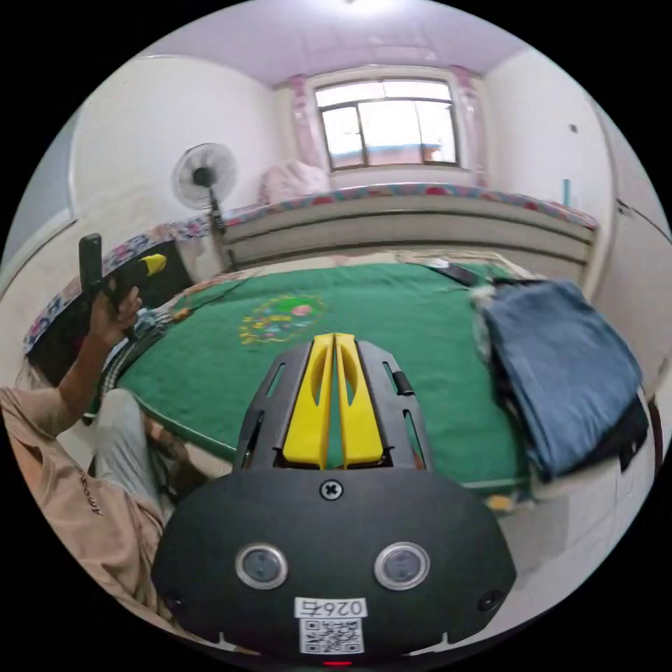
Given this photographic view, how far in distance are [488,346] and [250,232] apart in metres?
1.983

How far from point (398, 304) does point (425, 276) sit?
0.244 m

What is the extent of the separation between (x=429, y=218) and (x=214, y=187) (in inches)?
65.70

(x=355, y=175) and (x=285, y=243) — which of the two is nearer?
(x=285, y=243)

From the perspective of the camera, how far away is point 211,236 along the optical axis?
5.252ft

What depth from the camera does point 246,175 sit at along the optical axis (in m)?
1.830

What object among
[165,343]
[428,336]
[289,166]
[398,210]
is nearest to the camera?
[428,336]

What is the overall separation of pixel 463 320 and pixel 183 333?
101.9 cm

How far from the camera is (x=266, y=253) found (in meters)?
1.695

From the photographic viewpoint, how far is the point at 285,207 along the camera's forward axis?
4.610 ft

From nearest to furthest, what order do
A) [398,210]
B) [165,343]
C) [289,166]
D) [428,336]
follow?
[428,336]
[165,343]
[398,210]
[289,166]

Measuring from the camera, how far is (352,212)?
1.339 m

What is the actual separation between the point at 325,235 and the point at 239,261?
964 mm

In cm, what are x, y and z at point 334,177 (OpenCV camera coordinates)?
(-2.2, -264.3, 251.2)

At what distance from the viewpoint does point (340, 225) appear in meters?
1.423

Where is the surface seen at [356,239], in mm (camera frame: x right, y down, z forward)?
(166, -836, 1468)

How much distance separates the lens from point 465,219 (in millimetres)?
1132

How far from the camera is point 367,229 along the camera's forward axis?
140.3 cm

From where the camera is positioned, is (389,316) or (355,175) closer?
(389,316)

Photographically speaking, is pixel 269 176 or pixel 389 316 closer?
pixel 389 316

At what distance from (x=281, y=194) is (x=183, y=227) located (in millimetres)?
1312

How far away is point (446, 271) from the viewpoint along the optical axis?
0.662 meters

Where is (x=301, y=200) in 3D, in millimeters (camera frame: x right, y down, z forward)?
(-287, -1153, 1349)
